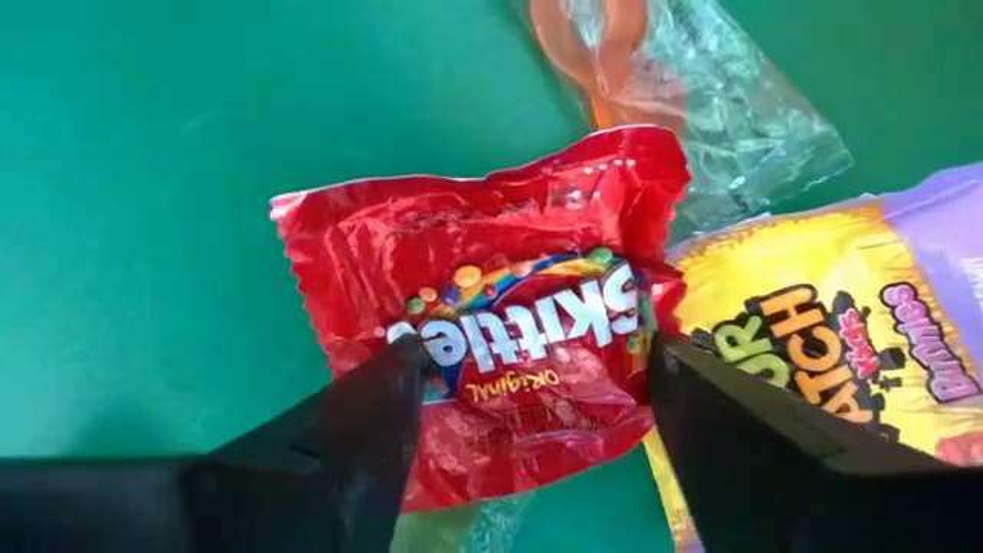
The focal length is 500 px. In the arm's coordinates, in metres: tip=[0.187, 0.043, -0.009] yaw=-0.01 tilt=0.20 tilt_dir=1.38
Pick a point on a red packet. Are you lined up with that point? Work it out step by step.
Red packet: at (507, 331)
Spot straight below the gripper: (539, 358)
Offset right in the image ≈ -0.008 m
Offset up in the image ≈ 0.010 m
Image right, in the arm's axes = (cos(yaw), sin(yaw)) = (cos(-0.01), sin(-0.01)) = (1.000, -0.010)
Image up, in the arm's axes = (-sin(yaw), cos(yaw)) = (0.010, 1.000)
Move = offset right × image right + offset up × image up = -0.008 × (1.000, -0.010) + 0.010 × (0.010, 1.000) = (-0.008, 0.010) m
Goal = tip + move = (0.187, 0.043) + (-0.008, 0.010) = (0.179, 0.053) m
Distance to move = √((-0.008)² + 0.010²) = 0.013 m
Lined up (within 0.02 m)? 0.013 < 0.02, so yes
